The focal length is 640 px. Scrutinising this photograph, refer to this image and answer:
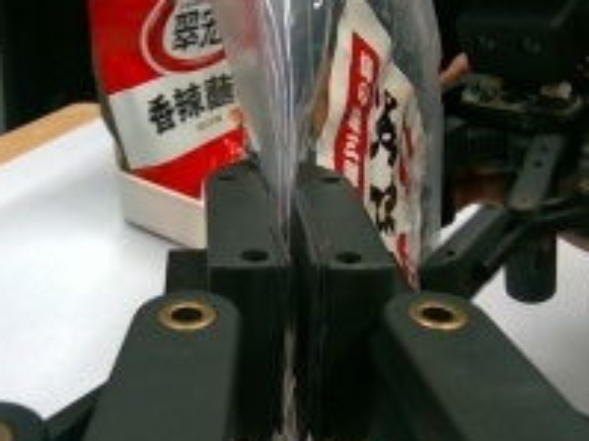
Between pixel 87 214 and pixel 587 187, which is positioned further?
pixel 87 214

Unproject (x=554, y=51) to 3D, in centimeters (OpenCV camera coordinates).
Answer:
(9.8, -6.4, 25.8)

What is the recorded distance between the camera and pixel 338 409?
3.61 inches

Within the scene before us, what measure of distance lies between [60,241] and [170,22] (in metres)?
0.18

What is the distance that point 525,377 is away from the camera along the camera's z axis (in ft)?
0.23

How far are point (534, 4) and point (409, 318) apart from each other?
0.22 m

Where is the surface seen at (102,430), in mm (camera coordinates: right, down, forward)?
(-18, 20, 58)

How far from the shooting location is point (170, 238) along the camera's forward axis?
1.598ft

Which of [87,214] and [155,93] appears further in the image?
[87,214]

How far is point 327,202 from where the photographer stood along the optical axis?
0.10 m

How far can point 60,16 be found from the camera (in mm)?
1492

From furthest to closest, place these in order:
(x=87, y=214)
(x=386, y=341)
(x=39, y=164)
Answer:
(x=39, y=164) > (x=87, y=214) > (x=386, y=341)

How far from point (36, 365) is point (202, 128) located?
21.7 cm

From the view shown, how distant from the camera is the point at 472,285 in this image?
0.729ft

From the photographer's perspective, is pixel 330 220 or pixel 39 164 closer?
pixel 330 220

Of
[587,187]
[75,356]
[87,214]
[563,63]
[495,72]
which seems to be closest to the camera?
[587,187]

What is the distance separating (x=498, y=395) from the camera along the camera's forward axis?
0.216 feet

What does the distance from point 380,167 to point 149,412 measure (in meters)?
0.10

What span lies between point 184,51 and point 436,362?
42.7 cm

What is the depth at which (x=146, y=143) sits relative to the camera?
1.518 feet

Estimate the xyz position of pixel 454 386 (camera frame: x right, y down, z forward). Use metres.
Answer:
(0.016, 0.017, 0.067)

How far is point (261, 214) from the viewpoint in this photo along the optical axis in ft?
0.33
